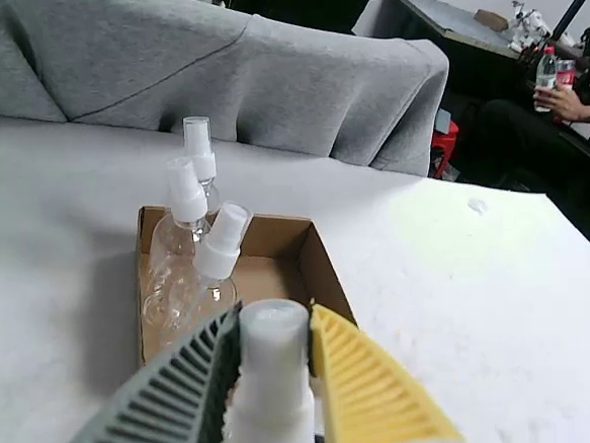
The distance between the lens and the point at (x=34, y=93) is 420 millimeters.
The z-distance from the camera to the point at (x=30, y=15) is 345 millimeters.
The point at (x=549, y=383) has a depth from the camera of 393 millimeters.
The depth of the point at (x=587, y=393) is 397 millimeters.
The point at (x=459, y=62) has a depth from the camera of 1950 millimeters.
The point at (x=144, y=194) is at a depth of 431 millimeters.
